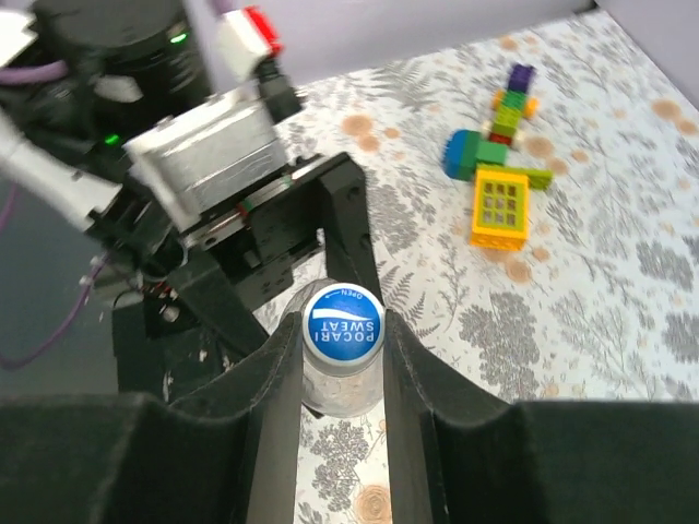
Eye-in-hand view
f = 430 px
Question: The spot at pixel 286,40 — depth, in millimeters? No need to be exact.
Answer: It's roughly 680 mm from the lens.

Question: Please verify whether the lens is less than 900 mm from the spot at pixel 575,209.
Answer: Yes.

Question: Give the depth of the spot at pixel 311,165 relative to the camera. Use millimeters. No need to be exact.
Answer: I'd say 210 mm.

